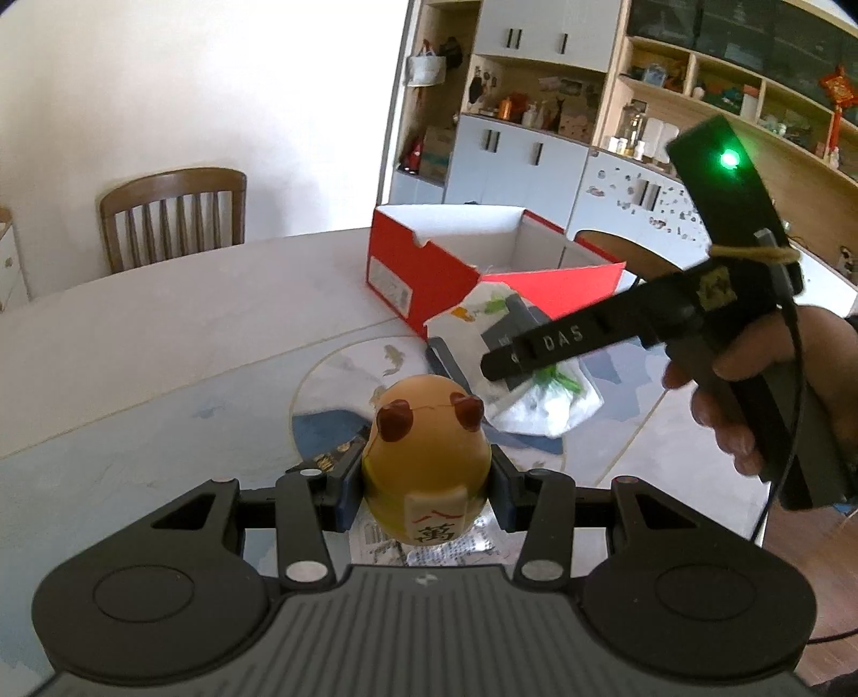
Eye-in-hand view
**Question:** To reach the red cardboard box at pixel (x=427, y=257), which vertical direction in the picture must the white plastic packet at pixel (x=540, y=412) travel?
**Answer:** Up.

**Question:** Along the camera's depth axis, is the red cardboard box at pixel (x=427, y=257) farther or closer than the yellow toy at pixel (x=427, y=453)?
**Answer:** Farther.

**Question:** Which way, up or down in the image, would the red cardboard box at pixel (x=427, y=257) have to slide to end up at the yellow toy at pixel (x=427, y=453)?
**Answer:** Down.

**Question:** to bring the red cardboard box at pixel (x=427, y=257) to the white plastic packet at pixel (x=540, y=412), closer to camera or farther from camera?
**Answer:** Closer.

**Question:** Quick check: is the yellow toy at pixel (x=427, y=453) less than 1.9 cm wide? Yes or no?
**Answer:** No.

